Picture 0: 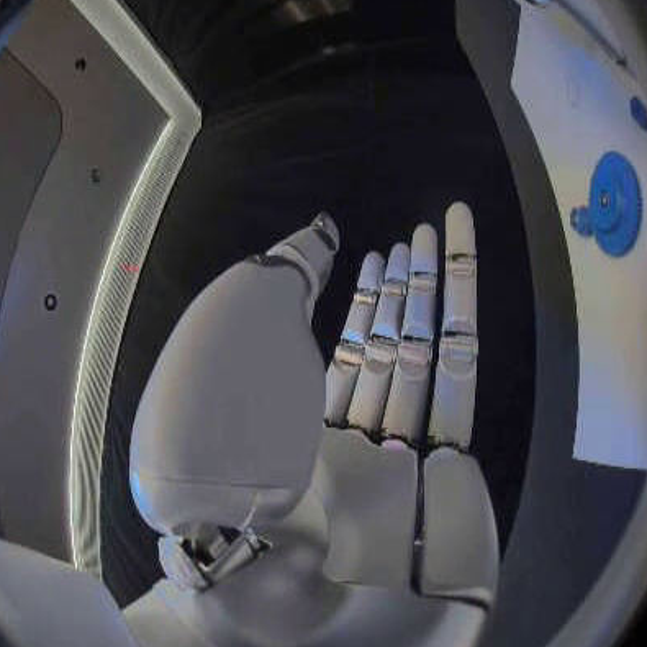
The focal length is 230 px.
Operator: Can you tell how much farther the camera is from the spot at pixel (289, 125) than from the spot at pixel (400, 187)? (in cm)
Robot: Seen from the camera, the spot at pixel (289, 125) lies further off than the spot at pixel (400, 187) by about 26.2 cm.
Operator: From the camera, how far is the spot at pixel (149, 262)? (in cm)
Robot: The spot at pixel (149, 262) is at a depth of 109.8 cm.
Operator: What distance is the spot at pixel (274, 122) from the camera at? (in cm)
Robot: The spot at pixel (274, 122) sits 93.7 cm from the camera.
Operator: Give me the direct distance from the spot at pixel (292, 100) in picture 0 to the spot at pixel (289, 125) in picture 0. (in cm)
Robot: As the crow flies, the spot at pixel (292, 100) in picture 0 to the spot at pixel (289, 125) in picture 0 is 19.0 cm.
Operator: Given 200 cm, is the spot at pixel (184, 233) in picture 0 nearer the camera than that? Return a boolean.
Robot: True
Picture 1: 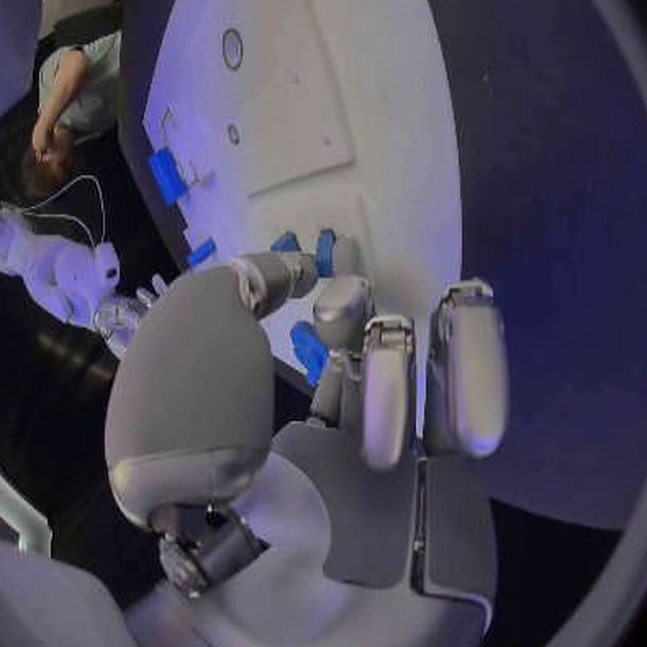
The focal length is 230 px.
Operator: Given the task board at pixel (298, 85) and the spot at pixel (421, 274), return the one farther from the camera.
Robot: Checking the task board at pixel (298, 85) against the spot at pixel (421, 274), the farther from the camera turns out to be the spot at pixel (421, 274).
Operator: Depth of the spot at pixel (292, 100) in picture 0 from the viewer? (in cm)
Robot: The z-distance from the camera to the spot at pixel (292, 100) in picture 0 is 93.4 cm.
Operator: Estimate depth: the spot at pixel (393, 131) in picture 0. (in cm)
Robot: Relative to the camera, the spot at pixel (393, 131) in picture 0 sits at a depth of 67.4 cm.
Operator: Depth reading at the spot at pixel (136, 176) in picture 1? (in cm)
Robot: The spot at pixel (136, 176) in picture 1 is at a depth of 39.3 cm.
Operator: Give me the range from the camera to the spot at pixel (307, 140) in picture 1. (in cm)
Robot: From where the picture was taken, the spot at pixel (307, 140) in picture 1 is about 10.3 cm away.
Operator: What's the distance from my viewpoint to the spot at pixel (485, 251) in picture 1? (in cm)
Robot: The depth at the spot at pixel (485, 251) in picture 1 is 9.1 cm.
